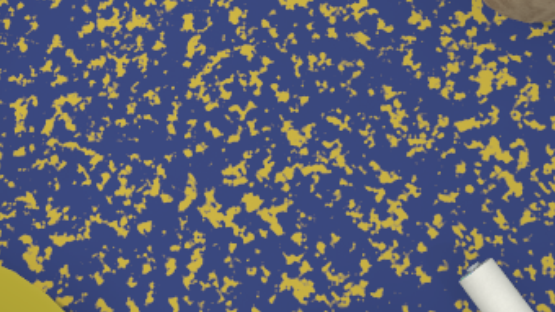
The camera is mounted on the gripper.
Measured from the camera, the surface at (252, 62) is 274 mm away.
Measured from the camera, the surface at (217, 35) is 278 mm away.
Measured from the camera, the surface at (144, 54) is 281 mm away.
Measured from the camera, the surface at (59, 92) is 283 mm away.
Measured from the camera, the surface at (150, 66) is 279 mm away.
Measured from the camera, the surface at (459, 64) is 262 mm away.
